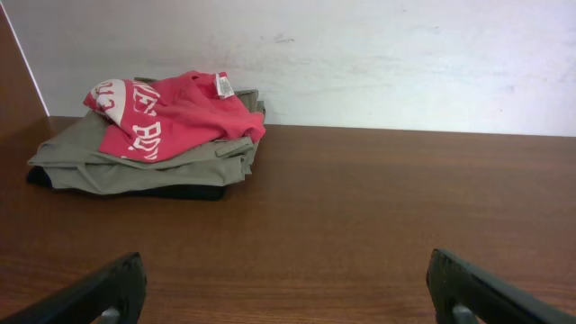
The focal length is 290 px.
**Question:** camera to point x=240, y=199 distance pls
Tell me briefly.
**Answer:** The distance between the lens and point x=240, y=199 is 16.0 in.

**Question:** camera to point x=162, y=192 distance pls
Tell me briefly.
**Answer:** The distance between the lens and point x=162, y=192 is 15.6 in.

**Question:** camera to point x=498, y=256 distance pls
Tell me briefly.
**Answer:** The distance between the lens and point x=498, y=256 is 12.7 in.

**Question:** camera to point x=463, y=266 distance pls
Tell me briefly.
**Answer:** The distance between the lens and point x=463, y=266 is 3.1 in.

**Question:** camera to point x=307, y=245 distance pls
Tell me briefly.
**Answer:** The distance between the lens and point x=307, y=245 is 13.2 in.

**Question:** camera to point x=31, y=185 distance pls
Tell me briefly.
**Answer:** The distance between the lens and point x=31, y=185 is 16.5 in.

